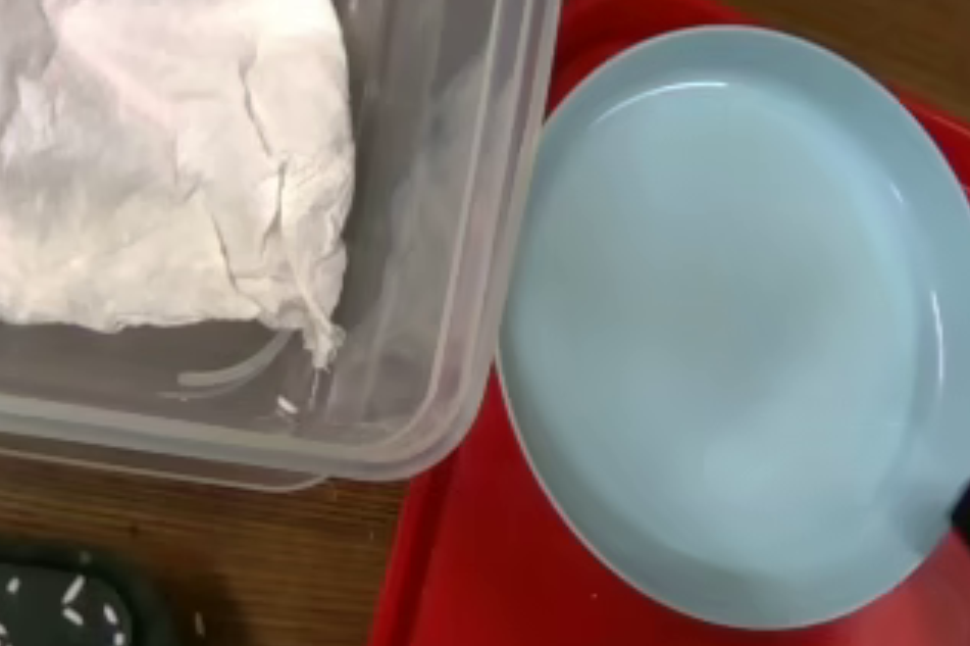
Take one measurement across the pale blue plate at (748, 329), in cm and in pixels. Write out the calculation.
Real size ≈ 18.4 cm
Opposite edges: (698, 615), (816, 46)
Size in pixels = √((816 - 698)² + (615 - 46)²) = 581 px
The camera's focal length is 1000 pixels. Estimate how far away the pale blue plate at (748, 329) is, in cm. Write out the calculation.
Depth = focal length × real size / size in pixels = 1000 × 18.4 / 581 = 31.7 cm
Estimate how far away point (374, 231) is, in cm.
26.8
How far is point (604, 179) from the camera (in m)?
0.307
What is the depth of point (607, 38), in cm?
31.0
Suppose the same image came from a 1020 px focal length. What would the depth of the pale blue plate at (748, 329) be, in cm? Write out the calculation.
Depth = focal length × real size / size in pixels = 1020 × 18.4 / 581 = 32.3 cm
